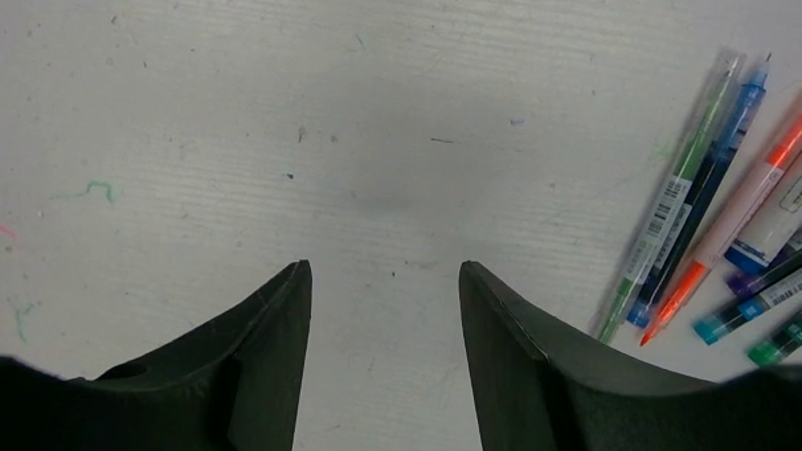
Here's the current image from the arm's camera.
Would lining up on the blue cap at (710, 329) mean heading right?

Yes

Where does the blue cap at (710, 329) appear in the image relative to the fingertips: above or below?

Below

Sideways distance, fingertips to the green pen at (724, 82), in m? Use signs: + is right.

+0.14

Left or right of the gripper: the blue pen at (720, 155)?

right

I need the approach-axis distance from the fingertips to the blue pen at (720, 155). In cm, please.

6

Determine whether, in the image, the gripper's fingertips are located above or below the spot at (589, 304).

Above

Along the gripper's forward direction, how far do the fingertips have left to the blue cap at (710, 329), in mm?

14

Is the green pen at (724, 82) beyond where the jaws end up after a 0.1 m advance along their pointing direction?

No

